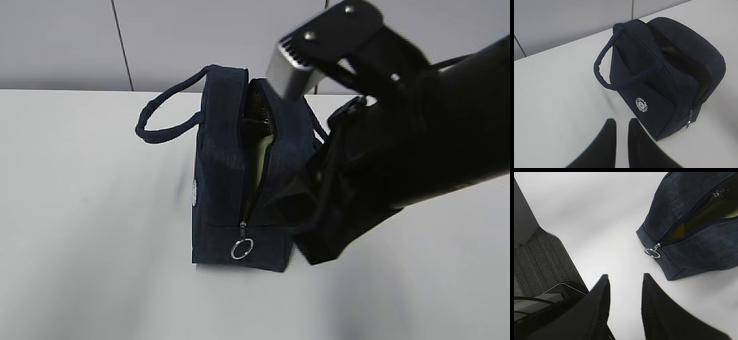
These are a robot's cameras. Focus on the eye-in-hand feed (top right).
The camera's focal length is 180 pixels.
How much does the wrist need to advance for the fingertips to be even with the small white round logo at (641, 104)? Along the tool axis, the small white round logo at (641, 104) sits beyond the tool tip by 23.4 cm.
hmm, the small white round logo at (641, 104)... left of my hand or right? To bring the tool in line with the small white round logo at (641, 104), nudge it right.
